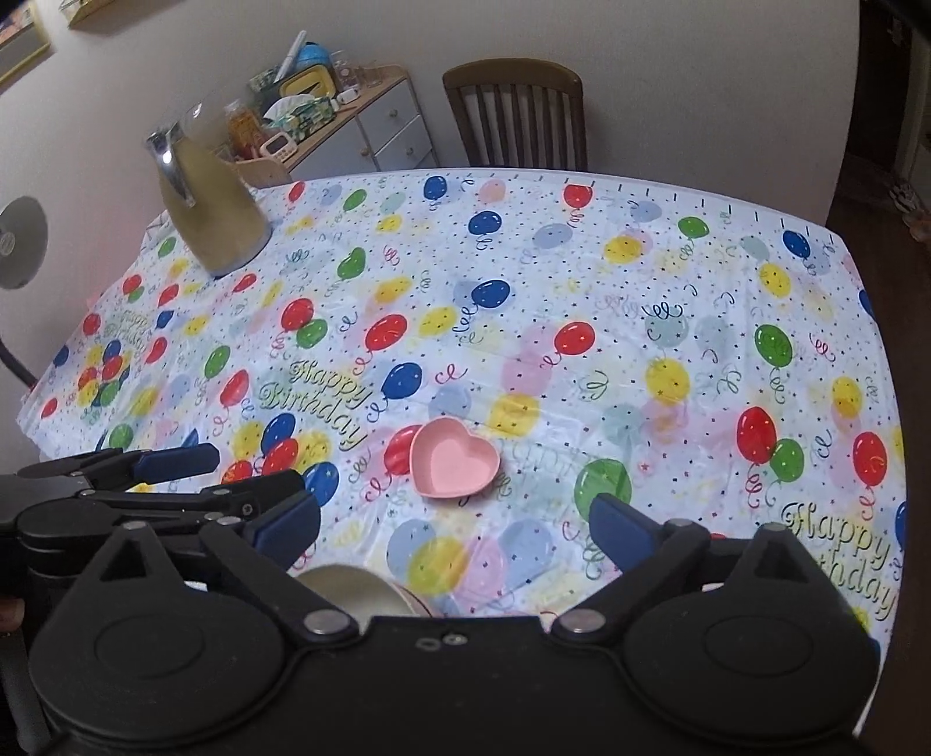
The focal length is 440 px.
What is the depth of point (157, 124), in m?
0.72
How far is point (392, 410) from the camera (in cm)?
39.1
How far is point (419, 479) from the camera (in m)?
0.34
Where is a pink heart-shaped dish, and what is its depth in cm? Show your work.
Position in the image: (454, 460)
Endpoints: (412, 438), (483, 488)
Apparent span = sqrt((483 - 412)^2 + (488 - 438)^2) = 87 px
Actual span ≈ 7.0 cm
Depth = focal length * actual span / apparent span = 440 * 7.0 / 87 = 35.4 cm
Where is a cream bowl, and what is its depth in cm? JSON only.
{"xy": [344, 588], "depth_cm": 23.7}
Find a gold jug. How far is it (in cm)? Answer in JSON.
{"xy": [210, 216], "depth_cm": 54.6}
